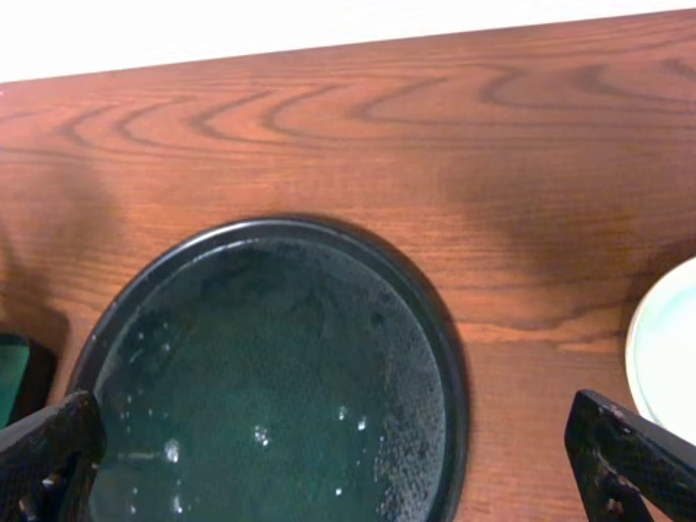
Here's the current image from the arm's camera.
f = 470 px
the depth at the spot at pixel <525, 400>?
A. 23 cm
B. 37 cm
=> B
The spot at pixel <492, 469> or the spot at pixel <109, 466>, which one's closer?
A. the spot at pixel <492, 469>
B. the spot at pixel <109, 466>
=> A
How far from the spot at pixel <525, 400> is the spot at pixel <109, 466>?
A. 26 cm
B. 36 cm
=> B
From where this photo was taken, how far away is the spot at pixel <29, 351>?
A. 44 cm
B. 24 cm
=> A
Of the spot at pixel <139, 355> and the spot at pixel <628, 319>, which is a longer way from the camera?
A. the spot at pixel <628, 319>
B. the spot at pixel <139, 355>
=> B
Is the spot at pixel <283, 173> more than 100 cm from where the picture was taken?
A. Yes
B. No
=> B
